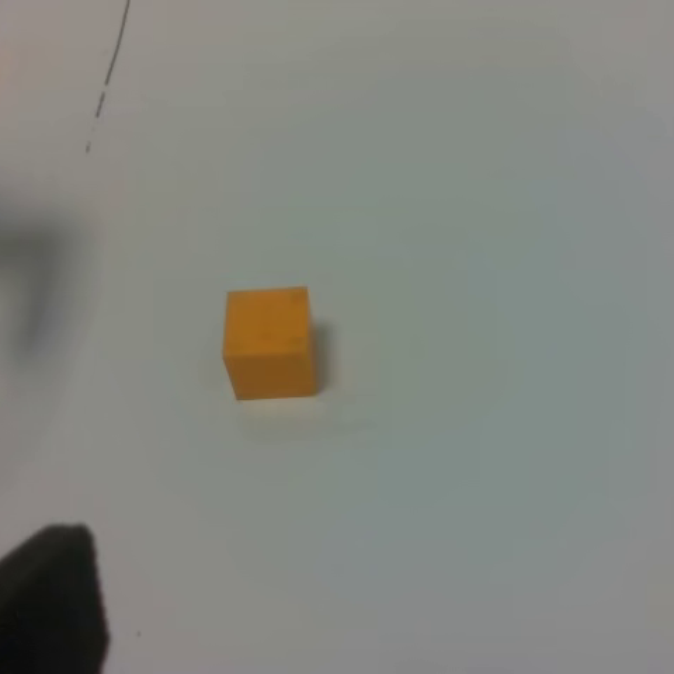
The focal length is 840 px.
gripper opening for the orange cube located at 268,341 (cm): 4
